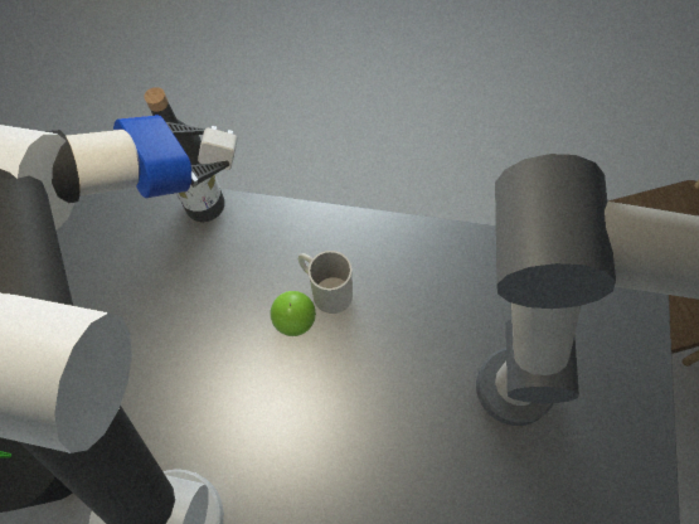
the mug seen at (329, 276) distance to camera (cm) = 105
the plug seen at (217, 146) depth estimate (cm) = 77
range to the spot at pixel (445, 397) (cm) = 96
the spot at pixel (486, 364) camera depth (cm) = 95
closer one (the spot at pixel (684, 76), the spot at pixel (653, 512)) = spot at pixel (653, 512)
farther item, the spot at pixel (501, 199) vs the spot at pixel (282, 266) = spot at pixel (282, 266)
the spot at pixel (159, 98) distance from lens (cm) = 86
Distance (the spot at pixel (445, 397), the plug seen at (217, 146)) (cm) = 53
